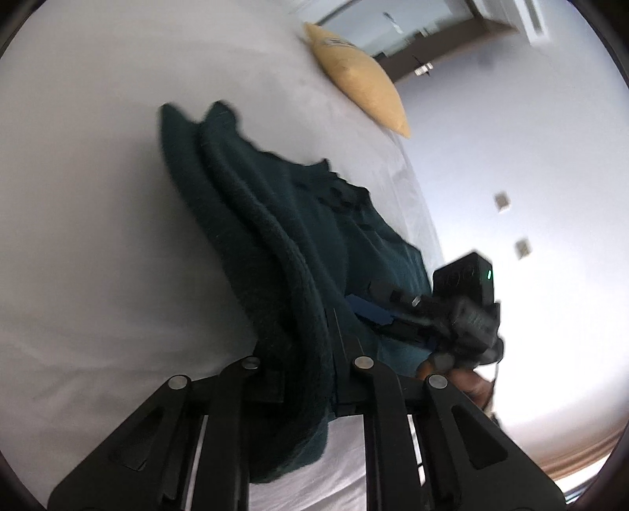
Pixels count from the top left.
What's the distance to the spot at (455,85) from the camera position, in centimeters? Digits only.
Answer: 150.0
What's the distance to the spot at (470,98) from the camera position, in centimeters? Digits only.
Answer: 141.4
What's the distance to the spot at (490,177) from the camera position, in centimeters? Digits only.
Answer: 134.9
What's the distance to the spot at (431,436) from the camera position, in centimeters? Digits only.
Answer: 5.0
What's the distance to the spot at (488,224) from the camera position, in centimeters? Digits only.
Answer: 136.5
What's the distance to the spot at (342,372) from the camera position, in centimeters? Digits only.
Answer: 7.7
